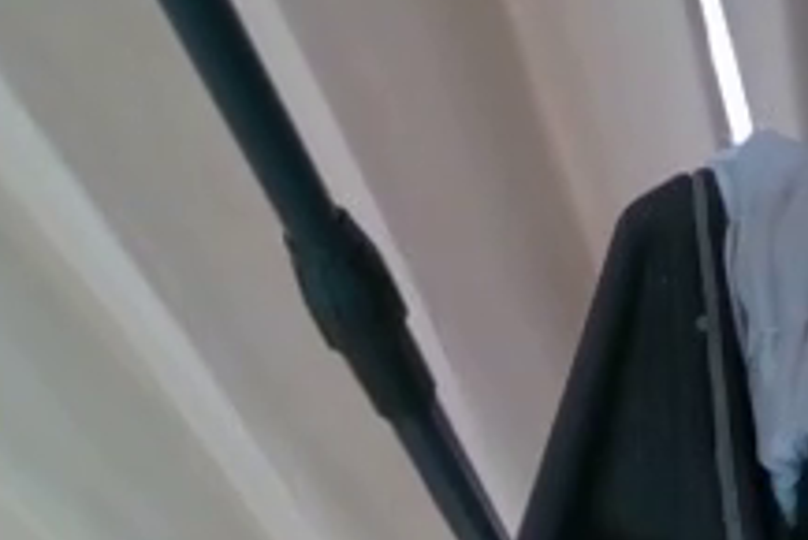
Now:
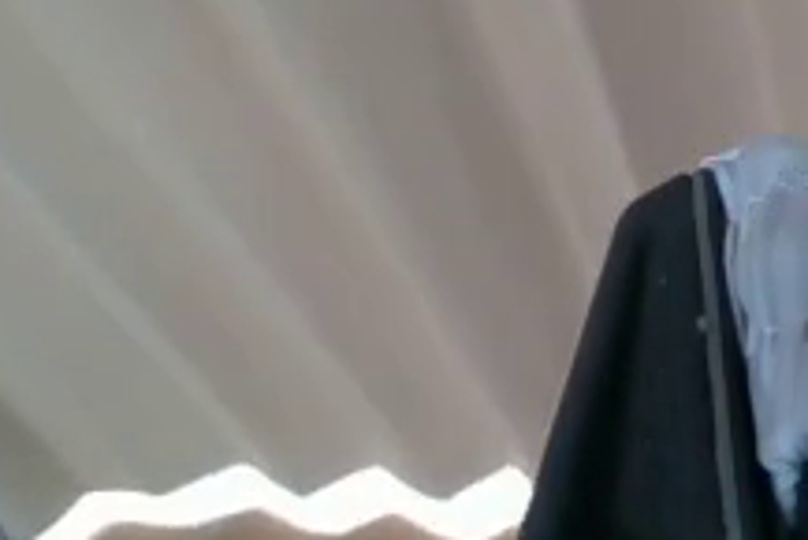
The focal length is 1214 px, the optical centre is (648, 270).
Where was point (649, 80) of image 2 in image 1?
[208, 273]
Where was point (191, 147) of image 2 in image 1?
out of view
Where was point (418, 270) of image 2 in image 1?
[13, 478]
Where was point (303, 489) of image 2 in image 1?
out of view
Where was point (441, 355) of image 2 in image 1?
out of view
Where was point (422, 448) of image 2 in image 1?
out of view
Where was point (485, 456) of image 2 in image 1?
out of view
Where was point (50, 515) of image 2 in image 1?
out of view
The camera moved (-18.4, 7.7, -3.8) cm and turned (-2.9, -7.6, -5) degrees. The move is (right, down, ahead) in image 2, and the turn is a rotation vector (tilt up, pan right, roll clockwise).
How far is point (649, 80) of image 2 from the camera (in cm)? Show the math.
In image 1: (208, 273)
Lens distortion: small
With the camera's turn undone = (208, 273) rotated by (2.9, 7.6, 5) degrees = (386, 182)
Disparity in x = 386 - 649 = -263 px
Pixels from centre = 386 - 648 = -262 px
Depth = (focal length × move right - pixels from centre × move ahead) / disparity = (1214 × (-18.4) - (-262) × (-3.8)) / (-263) = (-22337.6 - 995.6) / (-263) = -23333.2 / (-263) = 88.7 cm
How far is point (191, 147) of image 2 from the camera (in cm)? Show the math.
In image 1: out of view, so can't triangulate
Depth by eye ≈ 98.2 cm
